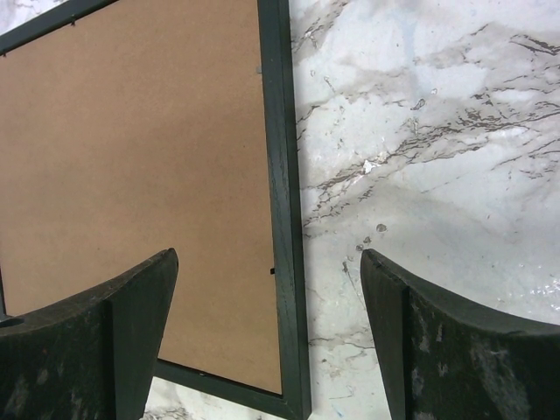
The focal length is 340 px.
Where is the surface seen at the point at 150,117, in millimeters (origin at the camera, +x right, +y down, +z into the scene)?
(-106, -76, 275)

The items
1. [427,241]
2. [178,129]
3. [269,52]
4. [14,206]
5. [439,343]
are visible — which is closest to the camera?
[439,343]

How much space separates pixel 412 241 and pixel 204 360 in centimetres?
18.9

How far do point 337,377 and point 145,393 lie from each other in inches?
6.00

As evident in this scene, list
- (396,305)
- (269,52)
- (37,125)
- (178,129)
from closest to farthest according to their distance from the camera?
(396,305)
(269,52)
(178,129)
(37,125)

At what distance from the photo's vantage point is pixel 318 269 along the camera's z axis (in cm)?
23.0

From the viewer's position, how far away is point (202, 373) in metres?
0.276

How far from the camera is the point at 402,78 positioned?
192mm

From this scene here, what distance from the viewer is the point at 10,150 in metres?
0.387

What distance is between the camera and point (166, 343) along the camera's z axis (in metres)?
0.296

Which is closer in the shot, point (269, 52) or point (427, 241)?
point (427, 241)

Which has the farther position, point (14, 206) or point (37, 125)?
point (14, 206)

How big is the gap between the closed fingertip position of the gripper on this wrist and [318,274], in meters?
0.089

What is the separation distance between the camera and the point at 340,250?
0.221m

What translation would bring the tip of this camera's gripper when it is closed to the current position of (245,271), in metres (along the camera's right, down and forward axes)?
(-0.021, 0.023, 0.097)

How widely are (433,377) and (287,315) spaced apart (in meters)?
0.157

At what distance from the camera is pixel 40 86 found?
0.344 metres

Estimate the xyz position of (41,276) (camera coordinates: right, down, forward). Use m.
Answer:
(-0.274, 0.072, 0.385)

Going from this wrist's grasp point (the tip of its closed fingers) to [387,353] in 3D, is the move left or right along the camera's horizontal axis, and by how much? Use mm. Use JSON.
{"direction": "right", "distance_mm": 41}

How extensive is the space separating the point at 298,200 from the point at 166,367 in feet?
0.628

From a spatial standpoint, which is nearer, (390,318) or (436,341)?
(436,341)

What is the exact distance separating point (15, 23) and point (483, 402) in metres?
0.513

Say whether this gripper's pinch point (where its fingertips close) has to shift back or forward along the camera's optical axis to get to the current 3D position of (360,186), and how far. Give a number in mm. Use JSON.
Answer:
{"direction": "forward", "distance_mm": 61}

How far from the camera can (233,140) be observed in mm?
238

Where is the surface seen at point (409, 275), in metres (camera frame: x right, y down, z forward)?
(0.041, 0.020, 0.110)

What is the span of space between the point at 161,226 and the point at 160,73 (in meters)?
0.121

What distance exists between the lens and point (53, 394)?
70mm
